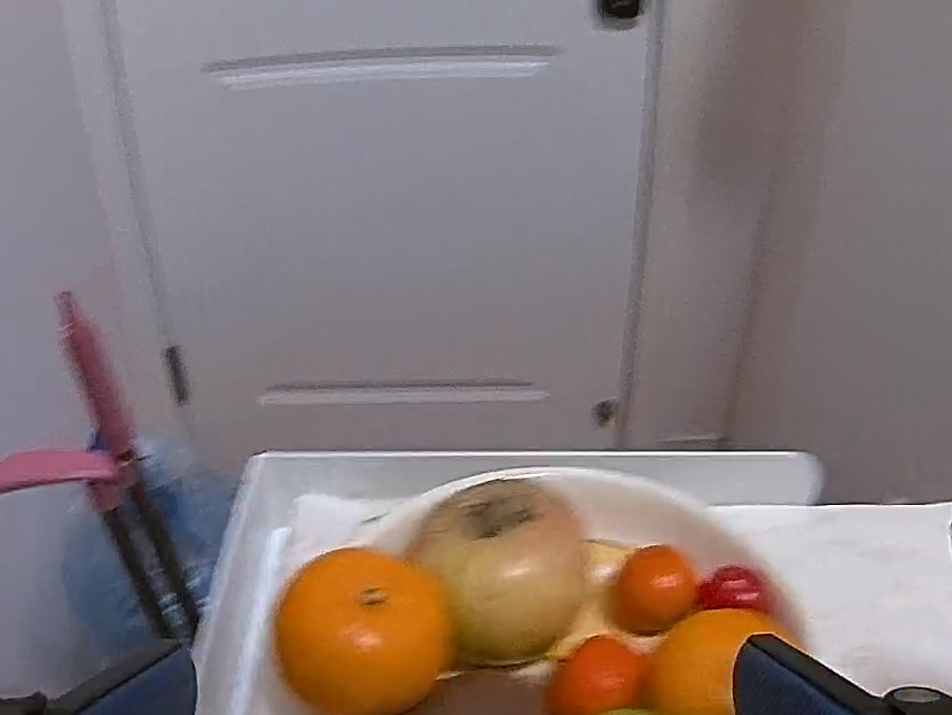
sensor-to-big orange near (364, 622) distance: 26.7 centimetres
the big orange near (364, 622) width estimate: 5.8 centimetres
